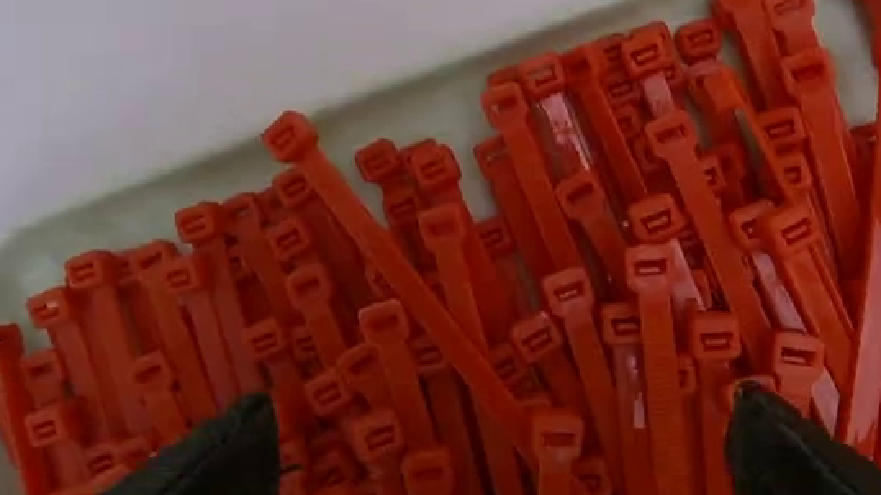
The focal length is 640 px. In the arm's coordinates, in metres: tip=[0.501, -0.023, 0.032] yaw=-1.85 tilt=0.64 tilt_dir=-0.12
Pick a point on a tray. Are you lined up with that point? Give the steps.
Tray: pixel (438, 104)
Where the gripper would land, going straight down: (521, 392)
Gap right in the image ≈ -0.019 m
Gap up in the image ≈ 0.063 m
Image right, in the arm's axes = (cos(yaw), sin(yaw)) = (cos(-1.85), sin(-1.85)) = (-0.276, -0.961)
Image up, in the arm's axes = (-sin(yaw), cos(yaw)) = (0.961, -0.276)
Move = gap right × image right + gap up × image up = -0.019 × (-0.276, -0.961) + 0.063 × (0.961, -0.276) = (0.066, 0.001) m
Goal = tip + move = (0.501, -0.023) + (0.066, 0.001) = (0.567, -0.022) m
Length of the move = √(0.066² + 0.001²) = 0.066 m
Lined up (within 0.02 m)? 0.066 ≥ 0.02, so no
